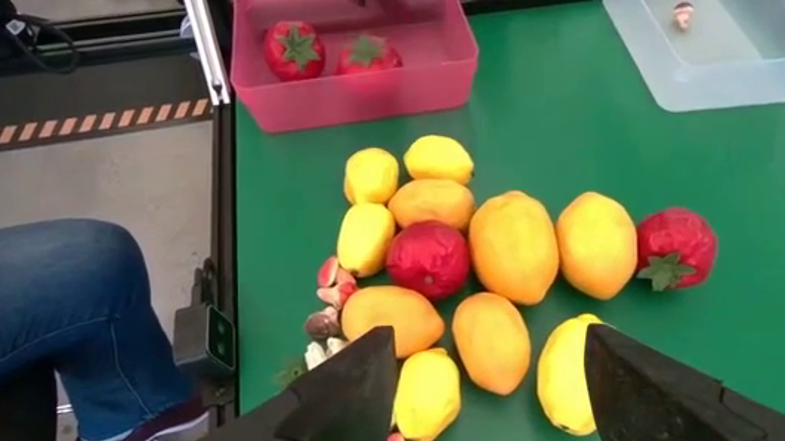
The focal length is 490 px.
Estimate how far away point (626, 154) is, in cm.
53.3
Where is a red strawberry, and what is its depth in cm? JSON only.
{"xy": [676, 234], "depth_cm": 40.8}
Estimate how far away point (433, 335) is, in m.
0.383
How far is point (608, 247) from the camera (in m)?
0.395
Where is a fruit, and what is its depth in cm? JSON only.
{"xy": [515, 250], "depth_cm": 38.9}
